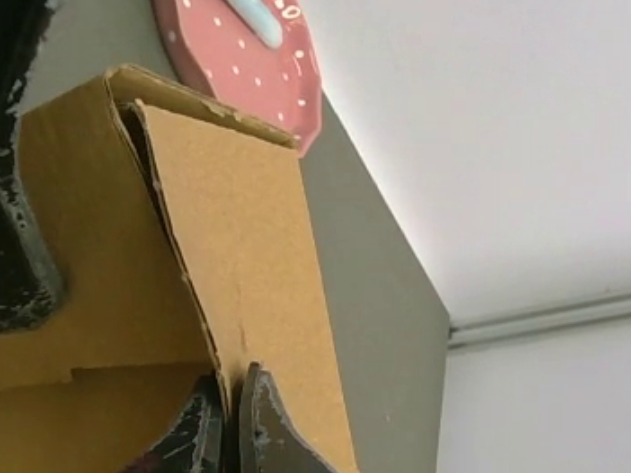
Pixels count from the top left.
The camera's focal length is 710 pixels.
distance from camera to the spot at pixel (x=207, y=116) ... 15.4 centimetres
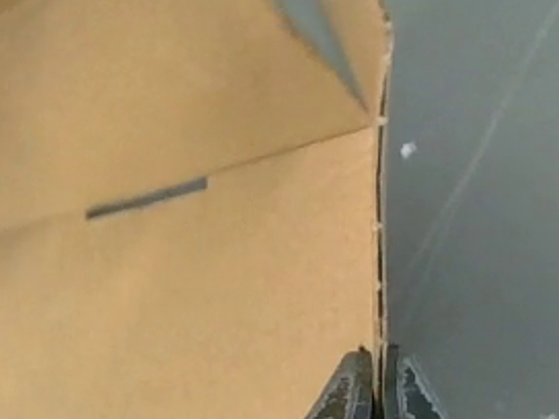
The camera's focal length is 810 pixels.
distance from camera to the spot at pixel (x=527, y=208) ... 29.6 centimetres
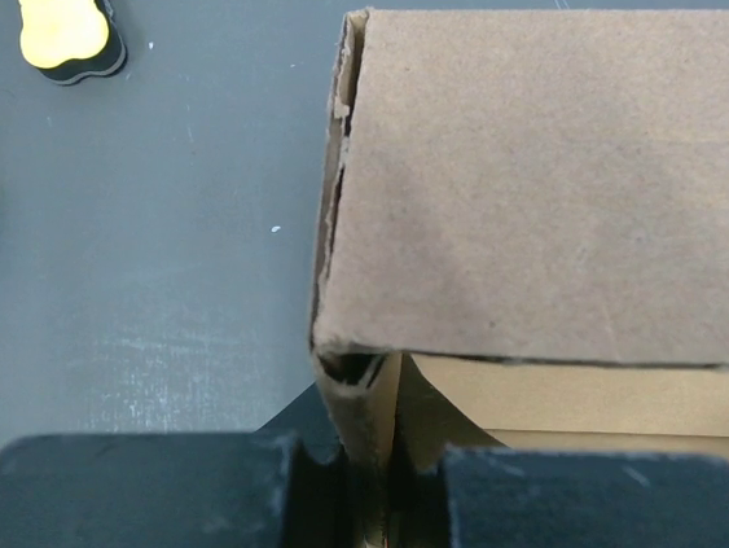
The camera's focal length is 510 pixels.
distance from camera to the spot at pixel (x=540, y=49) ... 8.0 centimetres
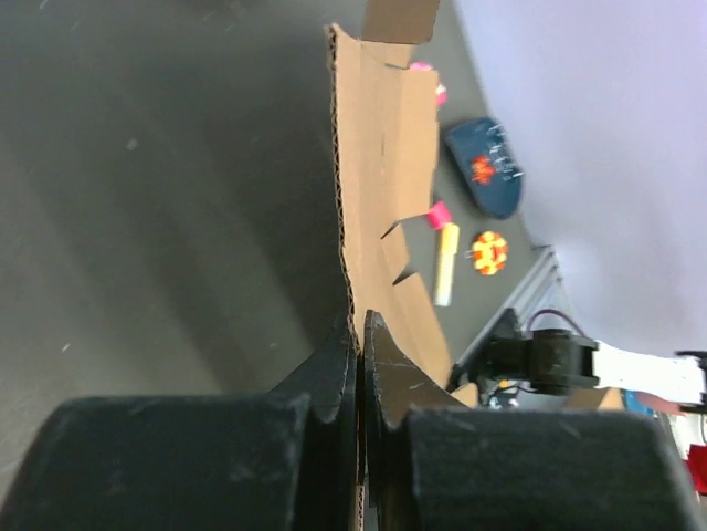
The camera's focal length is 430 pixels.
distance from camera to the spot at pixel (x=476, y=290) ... 66.4 centimetres
